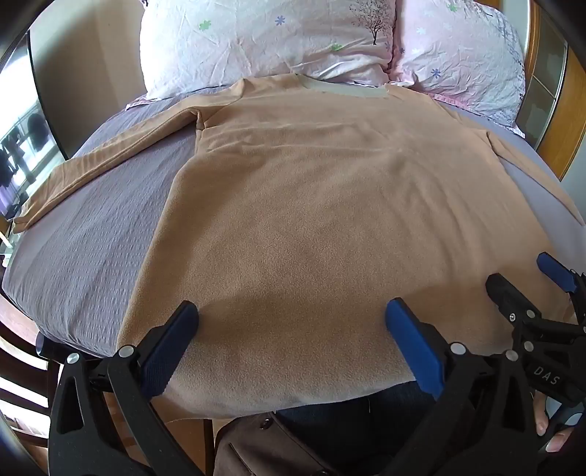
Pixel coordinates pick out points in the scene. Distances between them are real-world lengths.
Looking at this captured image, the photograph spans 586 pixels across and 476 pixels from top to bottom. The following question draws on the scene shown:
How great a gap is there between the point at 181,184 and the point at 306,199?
0.094 metres

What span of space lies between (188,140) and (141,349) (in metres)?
0.231

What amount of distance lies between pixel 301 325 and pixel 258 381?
36 millimetres

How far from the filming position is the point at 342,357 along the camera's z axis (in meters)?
0.097

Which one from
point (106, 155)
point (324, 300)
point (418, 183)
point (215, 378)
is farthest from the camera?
point (106, 155)

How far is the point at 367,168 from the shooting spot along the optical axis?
0.181 m

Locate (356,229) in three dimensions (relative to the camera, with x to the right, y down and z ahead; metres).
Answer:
(0.042, -0.005, 0.142)

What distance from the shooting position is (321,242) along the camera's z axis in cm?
13.7

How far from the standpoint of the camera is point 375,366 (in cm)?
9.3

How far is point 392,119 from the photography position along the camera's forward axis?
252 mm

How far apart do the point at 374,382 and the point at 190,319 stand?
9.5cm

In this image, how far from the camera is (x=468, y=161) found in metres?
0.206

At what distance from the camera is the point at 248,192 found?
0.163m

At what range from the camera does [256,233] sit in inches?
5.53

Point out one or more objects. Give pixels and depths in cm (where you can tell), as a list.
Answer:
- tan long-sleeved fleece shirt [310, 205]: 15.5 cm
- grey-purple sheet [95, 241]

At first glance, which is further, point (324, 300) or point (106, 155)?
point (106, 155)

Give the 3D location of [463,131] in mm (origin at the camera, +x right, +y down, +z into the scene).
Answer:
(273, -169, 252)

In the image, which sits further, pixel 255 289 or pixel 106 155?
pixel 106 155
